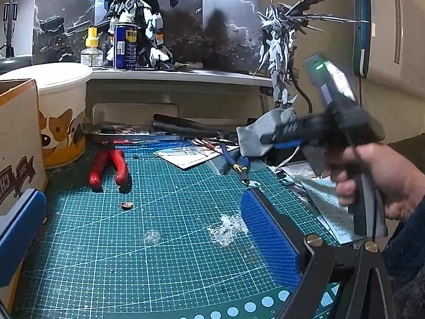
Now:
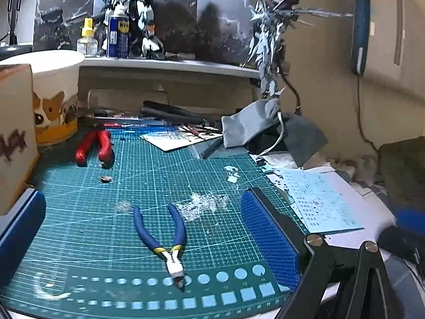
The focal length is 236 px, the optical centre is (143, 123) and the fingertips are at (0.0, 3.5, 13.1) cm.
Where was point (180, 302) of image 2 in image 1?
out of view
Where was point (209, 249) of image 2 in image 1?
[249, 275]
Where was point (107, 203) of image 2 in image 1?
[133, 233]
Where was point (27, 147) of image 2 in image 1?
[36, 174]
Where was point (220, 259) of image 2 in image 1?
[263, 283]
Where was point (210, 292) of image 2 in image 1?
out of view
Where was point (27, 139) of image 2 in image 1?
[35, 166]
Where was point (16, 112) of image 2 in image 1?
[23, 136]
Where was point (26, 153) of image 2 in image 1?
[35, 182]
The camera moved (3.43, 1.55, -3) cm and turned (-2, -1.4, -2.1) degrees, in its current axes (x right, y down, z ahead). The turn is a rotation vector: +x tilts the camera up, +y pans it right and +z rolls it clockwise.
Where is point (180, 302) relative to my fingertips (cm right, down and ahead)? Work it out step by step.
Same point in image 1: out of view, so can't triangulate
Estimated depth ≈ 14.8 cm
Right of the camera ≈ 3.0 cm
Down from the camera ≈ 14.4 cm
From the fingertips = (right, down, depth) - fingertips = (3.0, 14.4, 14.8) - (0.0, 3.5, 13.1) = (3.0, 10.9, 1.7) cm
Is that point where the fingertips would close? no
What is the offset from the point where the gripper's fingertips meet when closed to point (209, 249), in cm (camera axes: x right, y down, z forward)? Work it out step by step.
Same point in image 1: (249, 275)
Lens distortion: too large to triangulate
Estimated depth ≈ 20.5 cm
Right of the camera ≈ 6.6 cm
Down from the camera ≈ 12.6 cm
From the fingertips = (right, down, depth) - fingertips = (6.6, 12.6, 20.5) - (0.0, 3.5, 13.1) = (6.6, 9.1, 7.4) cm
Is that point where the fingertips would close? no
